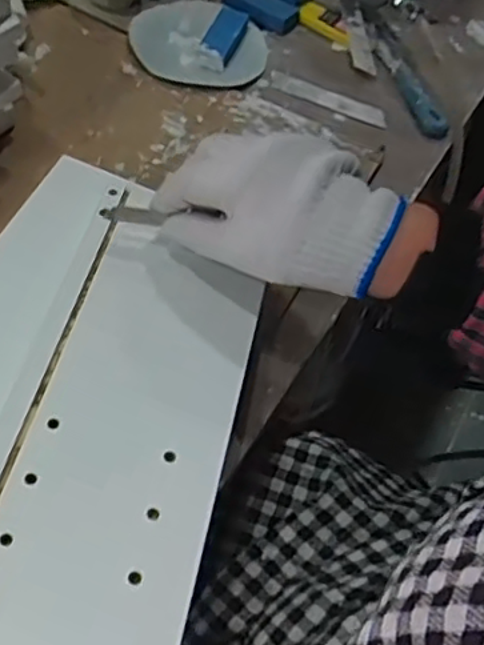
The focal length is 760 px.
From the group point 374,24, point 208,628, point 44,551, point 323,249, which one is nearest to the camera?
point 44,551

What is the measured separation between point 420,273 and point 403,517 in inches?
6.18

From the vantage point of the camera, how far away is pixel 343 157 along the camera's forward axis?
0.42 metres

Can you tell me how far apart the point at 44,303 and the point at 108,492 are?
14.4cm

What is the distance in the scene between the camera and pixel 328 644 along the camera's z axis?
407 mm

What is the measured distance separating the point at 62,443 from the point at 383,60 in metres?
0.46

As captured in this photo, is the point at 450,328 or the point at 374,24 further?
the point at 374,24

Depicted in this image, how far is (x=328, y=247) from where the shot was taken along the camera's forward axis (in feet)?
1.31

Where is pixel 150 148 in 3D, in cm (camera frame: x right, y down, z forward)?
(-7.0, -13.2, 56.6)

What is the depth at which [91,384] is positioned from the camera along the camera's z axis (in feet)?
1.36

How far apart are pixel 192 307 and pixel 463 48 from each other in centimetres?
40.8

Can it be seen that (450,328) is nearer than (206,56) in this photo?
Yes

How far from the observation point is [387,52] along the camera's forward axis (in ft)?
2.22

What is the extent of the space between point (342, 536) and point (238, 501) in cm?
6.9

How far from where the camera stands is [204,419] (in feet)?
1.36

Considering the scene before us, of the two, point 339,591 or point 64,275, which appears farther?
point 64,275

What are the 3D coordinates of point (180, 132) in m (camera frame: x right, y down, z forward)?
(-0.048, -0.148, 0.582)

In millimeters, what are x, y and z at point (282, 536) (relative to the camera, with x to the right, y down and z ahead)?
(23, 131, 480)

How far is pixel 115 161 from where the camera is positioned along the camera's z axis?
55.5cm

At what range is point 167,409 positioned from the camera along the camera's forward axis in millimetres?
416

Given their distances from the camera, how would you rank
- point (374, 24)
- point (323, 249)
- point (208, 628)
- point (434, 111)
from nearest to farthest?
point (323, 249) → point (208, 628) → point (434, 111) → point (374, 24)

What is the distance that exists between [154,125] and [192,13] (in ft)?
0.51

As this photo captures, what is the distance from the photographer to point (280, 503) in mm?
501
